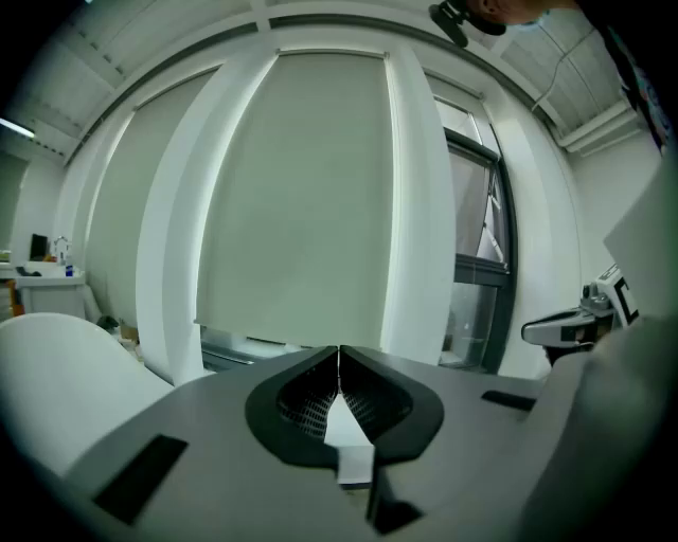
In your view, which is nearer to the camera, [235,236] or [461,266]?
[235,236]

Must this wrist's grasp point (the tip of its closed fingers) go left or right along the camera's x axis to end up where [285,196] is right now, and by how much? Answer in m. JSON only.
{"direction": "left", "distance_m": 0.219}

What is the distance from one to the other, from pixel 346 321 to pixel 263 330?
1.090 feet

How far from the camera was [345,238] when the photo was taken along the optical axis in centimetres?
58.7

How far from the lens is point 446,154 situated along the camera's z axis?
16.06 inches

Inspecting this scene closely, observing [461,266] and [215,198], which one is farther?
[461,266]

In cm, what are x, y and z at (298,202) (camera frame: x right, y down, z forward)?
(-15.9, -25.9, 57.3)

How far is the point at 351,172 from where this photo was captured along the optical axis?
0.584 meters

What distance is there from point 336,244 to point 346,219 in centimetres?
10.2

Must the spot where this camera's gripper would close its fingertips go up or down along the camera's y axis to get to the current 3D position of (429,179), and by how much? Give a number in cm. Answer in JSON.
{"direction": "up", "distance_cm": 32.8}

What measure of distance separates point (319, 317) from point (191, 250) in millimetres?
592

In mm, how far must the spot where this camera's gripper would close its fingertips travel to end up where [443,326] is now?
437

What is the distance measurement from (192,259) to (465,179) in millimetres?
1617

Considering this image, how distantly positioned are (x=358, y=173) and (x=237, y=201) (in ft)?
1.650

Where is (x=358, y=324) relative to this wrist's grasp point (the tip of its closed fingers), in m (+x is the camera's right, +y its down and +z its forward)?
(0.064, 0.155, 0.487)

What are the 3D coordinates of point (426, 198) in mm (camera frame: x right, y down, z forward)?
(259, -217, 422)

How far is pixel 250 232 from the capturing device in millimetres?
562

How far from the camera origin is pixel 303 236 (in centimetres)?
57.7

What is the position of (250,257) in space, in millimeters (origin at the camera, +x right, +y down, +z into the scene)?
(-342, -49, 565)

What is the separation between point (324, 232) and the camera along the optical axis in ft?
1.908

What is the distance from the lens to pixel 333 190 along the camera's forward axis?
0.581 m

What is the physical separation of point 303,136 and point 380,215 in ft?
1.609

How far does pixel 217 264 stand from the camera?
55.5 centimetres

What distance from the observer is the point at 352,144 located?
1.912 feet

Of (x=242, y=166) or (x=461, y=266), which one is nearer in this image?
(x=242, y=166)
